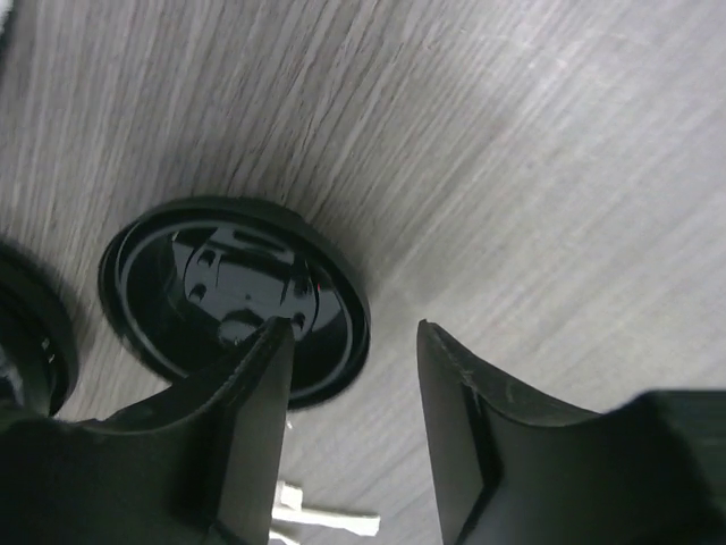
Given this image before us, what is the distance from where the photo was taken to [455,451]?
0.307ft

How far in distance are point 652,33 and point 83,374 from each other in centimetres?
24.3

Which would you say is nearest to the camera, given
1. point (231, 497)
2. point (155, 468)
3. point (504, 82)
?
point (155, 468)

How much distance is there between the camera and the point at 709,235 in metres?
0.138

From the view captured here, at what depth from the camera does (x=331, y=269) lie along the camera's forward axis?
13.4 centimetres

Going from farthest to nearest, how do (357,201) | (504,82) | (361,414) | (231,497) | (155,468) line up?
(361,414)
(357,201)
(504,82)
(231,497)
(155,468)

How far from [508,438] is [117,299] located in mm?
134

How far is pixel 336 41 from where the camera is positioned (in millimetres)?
117

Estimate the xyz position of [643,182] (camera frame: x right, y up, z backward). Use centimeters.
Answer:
(8.3, 2.7, -13.0)

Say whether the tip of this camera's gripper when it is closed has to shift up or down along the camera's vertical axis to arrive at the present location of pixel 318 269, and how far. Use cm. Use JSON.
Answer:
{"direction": "up", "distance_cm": 2.0}

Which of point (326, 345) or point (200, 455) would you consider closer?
point (200, 455)

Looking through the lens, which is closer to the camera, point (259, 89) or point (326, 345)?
point (259, 89)

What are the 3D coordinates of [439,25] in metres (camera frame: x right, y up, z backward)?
(0.019, 0.064, -0.113)

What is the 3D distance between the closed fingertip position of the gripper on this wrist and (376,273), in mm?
22

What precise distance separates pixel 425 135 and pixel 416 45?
24 millimetres

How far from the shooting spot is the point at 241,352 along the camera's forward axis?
111 millimetres

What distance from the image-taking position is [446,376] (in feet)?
0.334

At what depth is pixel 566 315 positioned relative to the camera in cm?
15.9

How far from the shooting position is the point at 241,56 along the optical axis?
0.121 meters

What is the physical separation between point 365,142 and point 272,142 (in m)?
0.028

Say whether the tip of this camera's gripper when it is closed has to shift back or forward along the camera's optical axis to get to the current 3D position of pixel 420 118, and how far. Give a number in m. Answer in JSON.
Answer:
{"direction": "back", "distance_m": 0.023}

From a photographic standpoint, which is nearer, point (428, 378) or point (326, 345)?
point (428, 378)

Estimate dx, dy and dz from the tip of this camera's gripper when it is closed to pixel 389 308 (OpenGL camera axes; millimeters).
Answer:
(13, 6, -15)

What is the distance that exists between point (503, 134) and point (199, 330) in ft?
0.417

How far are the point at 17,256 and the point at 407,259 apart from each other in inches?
5.75

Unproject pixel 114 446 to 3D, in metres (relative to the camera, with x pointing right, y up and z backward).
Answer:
(-0.025, -0.017, -0.045)

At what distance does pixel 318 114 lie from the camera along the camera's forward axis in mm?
128
